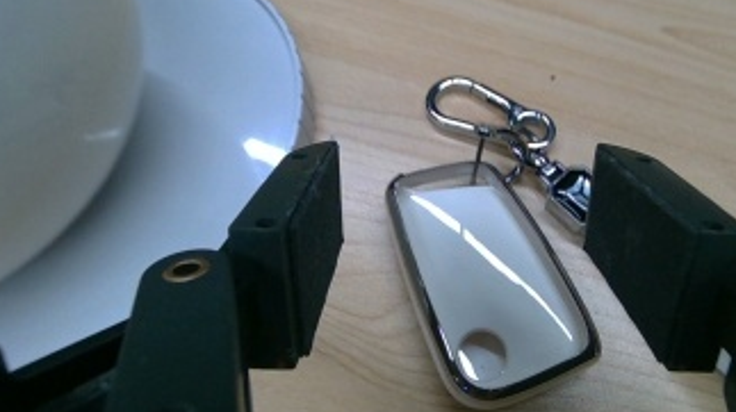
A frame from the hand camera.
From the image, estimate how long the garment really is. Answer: garment not visible
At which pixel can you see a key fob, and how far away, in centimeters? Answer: (491, 285), 12.9 cm
